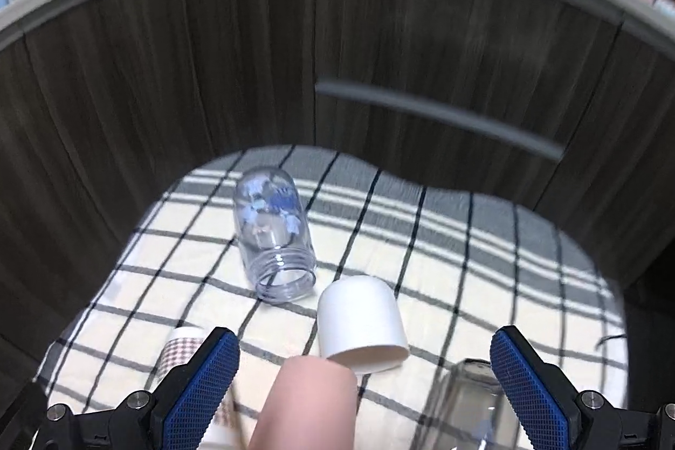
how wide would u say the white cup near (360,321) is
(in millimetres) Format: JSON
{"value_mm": 65}
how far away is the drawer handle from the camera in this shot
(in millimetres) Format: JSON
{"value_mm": 670}
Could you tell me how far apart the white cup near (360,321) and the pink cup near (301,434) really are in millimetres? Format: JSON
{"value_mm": 90}
